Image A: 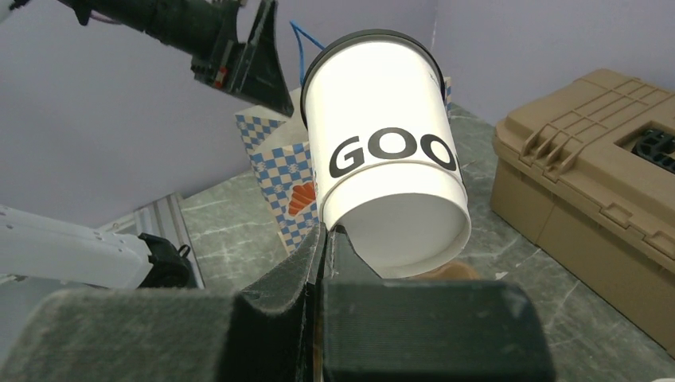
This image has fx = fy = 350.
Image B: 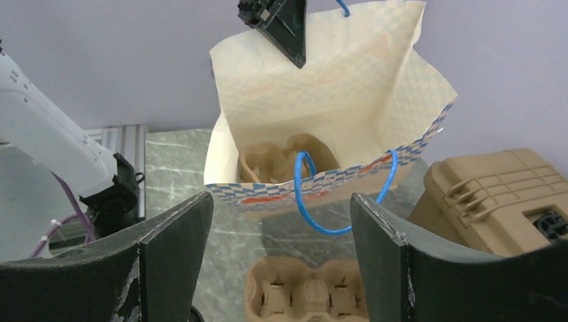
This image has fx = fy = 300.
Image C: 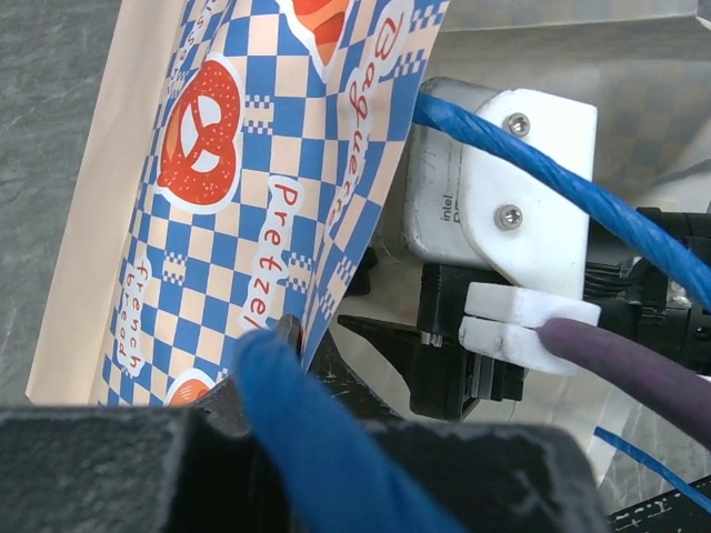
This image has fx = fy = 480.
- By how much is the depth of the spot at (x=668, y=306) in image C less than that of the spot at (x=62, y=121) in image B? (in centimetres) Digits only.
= 22.4
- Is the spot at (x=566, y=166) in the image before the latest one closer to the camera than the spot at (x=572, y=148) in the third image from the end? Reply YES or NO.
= NO
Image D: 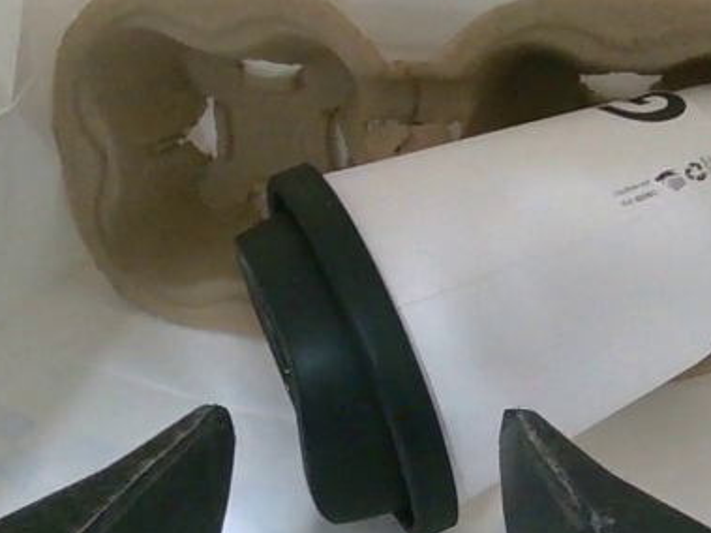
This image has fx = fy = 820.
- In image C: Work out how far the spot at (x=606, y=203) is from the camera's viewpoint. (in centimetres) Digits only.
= 10.6
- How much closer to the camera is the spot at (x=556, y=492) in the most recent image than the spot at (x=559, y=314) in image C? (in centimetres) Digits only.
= 2.1
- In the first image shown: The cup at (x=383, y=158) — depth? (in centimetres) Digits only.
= 13.3
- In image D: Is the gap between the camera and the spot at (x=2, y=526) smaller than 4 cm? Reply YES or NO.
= NO
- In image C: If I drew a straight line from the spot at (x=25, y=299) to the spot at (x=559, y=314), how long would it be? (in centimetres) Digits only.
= 42.5
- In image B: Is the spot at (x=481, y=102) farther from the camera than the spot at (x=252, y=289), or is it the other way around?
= spot at (x=481, y=102)
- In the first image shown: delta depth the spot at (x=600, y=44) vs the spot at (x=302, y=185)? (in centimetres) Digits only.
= 13.4
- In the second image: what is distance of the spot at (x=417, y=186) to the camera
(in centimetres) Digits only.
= 74.9
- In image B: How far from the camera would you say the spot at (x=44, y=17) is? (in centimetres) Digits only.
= 54.5
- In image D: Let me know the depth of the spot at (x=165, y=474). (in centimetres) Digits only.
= 11.0
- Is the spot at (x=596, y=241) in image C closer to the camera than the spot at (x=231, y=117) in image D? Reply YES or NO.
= YES
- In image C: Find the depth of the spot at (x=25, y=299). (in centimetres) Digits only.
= 38.7
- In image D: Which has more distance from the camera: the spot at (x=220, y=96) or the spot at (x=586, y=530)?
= spot at (x=220, y=96)
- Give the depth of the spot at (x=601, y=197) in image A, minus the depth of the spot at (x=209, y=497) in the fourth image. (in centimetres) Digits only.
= 26.9
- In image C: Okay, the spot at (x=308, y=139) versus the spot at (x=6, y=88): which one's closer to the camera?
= spot at (x=308, y=139)
